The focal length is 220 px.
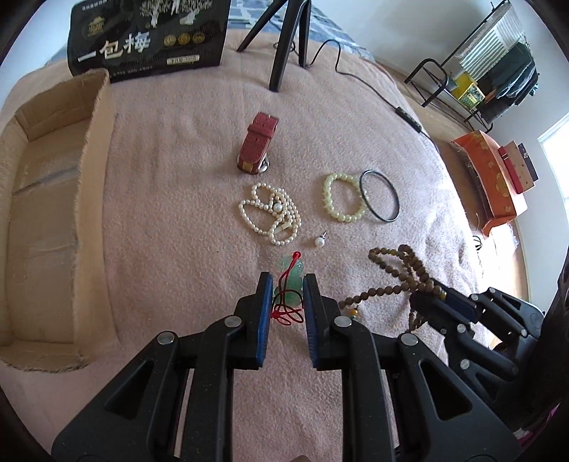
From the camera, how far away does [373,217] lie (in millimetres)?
236

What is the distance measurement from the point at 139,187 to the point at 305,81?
294mm

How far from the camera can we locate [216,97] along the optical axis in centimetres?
23.0

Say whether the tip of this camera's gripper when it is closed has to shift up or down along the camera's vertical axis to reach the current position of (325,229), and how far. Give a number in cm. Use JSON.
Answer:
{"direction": "up", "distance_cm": 2.9}

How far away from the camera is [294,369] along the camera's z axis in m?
0.154

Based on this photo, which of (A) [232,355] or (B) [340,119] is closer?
(A) [232,355]

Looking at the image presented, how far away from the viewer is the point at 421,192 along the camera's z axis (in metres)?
0.292

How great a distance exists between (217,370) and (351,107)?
374 millimetres

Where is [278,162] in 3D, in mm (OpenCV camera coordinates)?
(-7, -64, 222)

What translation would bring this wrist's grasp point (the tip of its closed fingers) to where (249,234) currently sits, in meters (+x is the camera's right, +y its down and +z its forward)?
(-0.031, -0.027, 0.053)

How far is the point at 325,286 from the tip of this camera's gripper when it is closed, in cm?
7.2

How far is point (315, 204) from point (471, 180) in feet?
5.677

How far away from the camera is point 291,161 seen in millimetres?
227

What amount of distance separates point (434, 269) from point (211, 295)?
10.81 inches

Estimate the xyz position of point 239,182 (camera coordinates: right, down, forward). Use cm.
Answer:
(-4.3, -3.8, 19.8)

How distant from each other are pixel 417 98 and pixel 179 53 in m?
1.878

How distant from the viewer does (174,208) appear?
16.9cm

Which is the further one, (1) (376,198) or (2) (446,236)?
(2) (446,236)

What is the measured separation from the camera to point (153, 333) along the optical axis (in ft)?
0.426

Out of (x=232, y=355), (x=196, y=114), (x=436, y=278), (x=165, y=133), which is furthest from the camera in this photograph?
(x=436, y=278)

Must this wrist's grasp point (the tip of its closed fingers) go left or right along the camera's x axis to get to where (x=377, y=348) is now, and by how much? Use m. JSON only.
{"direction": "right", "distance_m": 0.035}

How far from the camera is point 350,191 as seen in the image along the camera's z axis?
23.9 cm

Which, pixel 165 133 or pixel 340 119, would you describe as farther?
pixel 340 119

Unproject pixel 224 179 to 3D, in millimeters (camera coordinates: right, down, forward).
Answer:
(-56, -42, 195)

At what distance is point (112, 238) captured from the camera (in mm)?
142

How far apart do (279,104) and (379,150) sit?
156 millimetres

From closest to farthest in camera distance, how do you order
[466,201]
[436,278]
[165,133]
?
[165,133]
[436,278]
[466,201]
